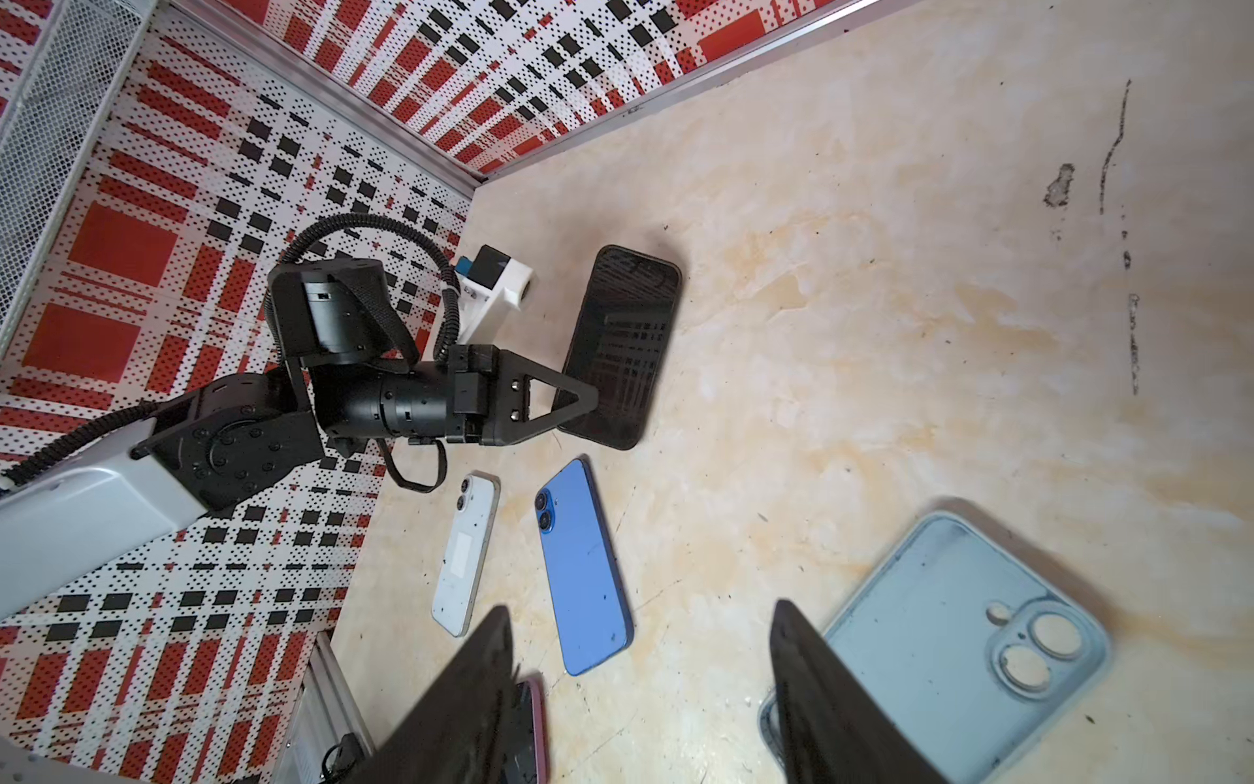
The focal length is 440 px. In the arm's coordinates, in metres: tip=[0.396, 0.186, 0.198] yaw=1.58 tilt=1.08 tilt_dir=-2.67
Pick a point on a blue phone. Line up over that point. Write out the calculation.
Blue phone: pixel (585, 586)
Spot straight below the gripper: (863, 615)
Gap right in the picture ~ -0.199 m
Gap up in the picture ~ 0.019 m
Picture right, in the arm's axes = (cos(yaw), sin(yaw)) = (cos(1.58), sin(1.58)) = (-0.009, 1.000)
Picture up, in the arm's axes = (-sin(yaw), cos(yaw)) = (-1.000, -0.009)
Move = gap right * picture right + gap up * picture up = -0.199 * (-0.009, 1.000) + 0.019 * (-1.000, -0.009) = (-0.017, -0.199) m
Target = tip + move = (0.396, 0.186) + (-0.017, -0.199) = (0.379, -0.013) m
Distance to move = sqrt((-0.017)**2 + (-0.199)**2) = 0.200 m
Lined up to begin with (within 0.02 m)? 0.200 >= 0.02, so no
